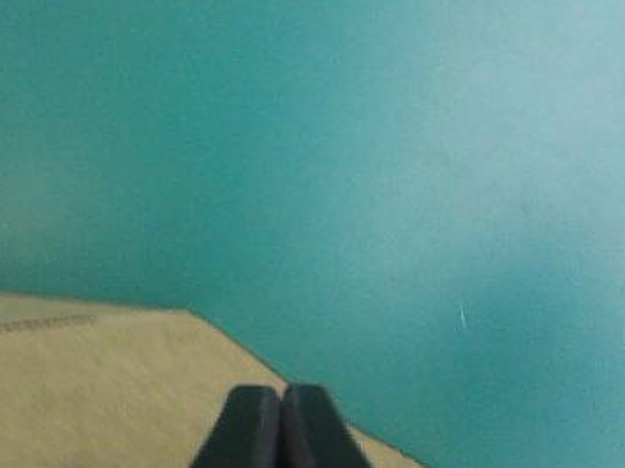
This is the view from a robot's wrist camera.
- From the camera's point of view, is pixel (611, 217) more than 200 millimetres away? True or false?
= True.
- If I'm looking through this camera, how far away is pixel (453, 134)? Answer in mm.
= 266
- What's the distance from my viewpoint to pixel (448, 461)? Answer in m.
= 0.266
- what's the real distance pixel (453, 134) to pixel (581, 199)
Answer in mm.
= 42
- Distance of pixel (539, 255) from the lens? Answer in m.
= 0.260
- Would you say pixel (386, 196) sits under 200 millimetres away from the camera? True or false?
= False.
